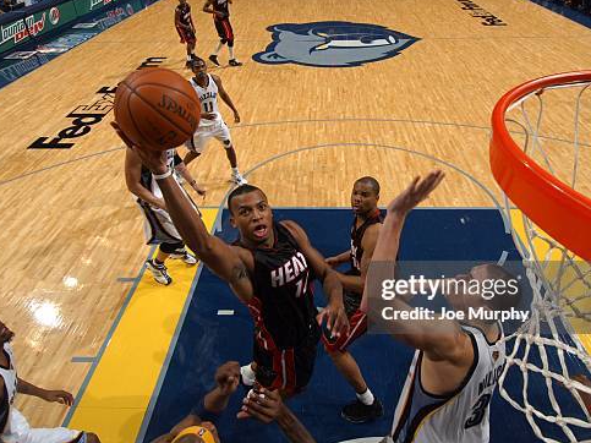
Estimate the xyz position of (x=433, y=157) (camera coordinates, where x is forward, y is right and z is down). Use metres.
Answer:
(6.74, 1.98, -0.92)

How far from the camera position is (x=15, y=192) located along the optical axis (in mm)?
6356

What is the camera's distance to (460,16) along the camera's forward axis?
14505 mm

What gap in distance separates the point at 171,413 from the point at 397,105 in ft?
22.2

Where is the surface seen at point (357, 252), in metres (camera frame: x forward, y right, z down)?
(3.41, 0.45, 0.22)

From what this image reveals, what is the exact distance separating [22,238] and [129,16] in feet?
43.0

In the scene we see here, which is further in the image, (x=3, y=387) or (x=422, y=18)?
(x=422, y=18)

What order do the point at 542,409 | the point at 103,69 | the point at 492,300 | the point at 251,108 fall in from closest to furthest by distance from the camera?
the point at 492,300
the point at 542,409
the point at 251,108
the point at 103,69

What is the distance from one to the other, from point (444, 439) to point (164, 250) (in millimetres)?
3178

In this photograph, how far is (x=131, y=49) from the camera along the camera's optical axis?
1242 centimetres

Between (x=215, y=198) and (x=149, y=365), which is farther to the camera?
(x=215, y=198)

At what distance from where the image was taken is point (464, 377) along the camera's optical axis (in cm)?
188

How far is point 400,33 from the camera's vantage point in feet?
42.4

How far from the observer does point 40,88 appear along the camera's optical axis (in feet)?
33.0

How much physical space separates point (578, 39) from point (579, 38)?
153 mm

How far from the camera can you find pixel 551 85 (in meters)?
2.66

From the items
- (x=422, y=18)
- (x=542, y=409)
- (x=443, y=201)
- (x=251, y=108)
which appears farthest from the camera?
(x=422, y=18)

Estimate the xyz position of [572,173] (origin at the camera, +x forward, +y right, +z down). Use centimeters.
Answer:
(618, 364, -64)

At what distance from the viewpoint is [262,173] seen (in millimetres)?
6556

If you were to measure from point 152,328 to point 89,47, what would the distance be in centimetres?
1121

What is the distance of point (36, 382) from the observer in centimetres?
374

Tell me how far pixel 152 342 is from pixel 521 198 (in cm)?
324

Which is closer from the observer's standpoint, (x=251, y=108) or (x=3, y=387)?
(x=3, y=387)
